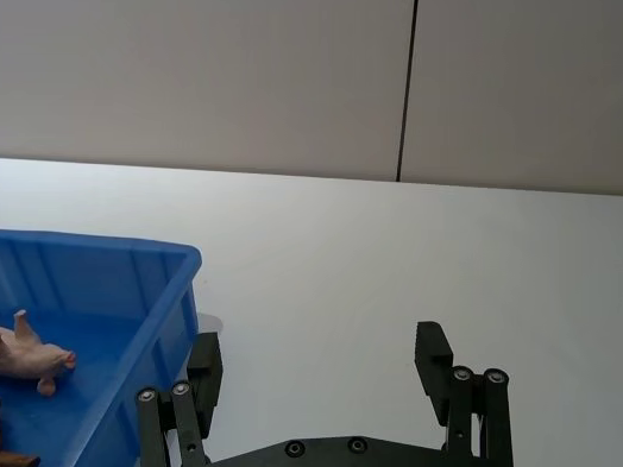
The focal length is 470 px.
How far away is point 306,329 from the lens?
36.5 centimetres

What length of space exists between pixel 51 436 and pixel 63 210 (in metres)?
0.29

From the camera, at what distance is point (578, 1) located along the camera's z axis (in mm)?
436

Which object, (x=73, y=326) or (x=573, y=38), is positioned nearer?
(x=73, y=326)

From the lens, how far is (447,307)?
384 millimetres

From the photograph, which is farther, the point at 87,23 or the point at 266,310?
the point at 87,23

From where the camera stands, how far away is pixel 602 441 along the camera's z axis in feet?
0.94

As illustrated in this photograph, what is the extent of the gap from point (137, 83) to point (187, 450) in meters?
0.52

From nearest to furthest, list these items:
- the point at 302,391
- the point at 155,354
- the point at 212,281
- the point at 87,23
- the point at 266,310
the point at 155,354, the point at 302,391, the point at 266,310, the point at 212,281, the point at 87,23

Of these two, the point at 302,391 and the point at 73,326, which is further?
the point at 73,326

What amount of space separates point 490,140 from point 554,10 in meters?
0.14

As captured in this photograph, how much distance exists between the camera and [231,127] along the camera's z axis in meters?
0.57

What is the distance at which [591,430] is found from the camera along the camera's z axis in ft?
0.96

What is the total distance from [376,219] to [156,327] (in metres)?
0.28

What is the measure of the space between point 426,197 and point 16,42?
523 millimetres

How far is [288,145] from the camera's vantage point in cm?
57.1

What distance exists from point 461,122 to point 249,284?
30.0 cm

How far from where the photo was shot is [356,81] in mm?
515

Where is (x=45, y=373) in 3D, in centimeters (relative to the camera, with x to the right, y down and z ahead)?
(-17.2, 9.1, 30.1)

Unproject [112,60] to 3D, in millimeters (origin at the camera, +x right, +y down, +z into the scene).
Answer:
(-237, -206, 545)

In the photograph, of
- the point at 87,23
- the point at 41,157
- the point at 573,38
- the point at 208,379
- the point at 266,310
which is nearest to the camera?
the point at 208,379

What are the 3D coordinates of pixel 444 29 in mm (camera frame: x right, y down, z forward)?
(135, -209, 471)

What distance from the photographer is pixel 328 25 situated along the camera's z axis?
488 mm
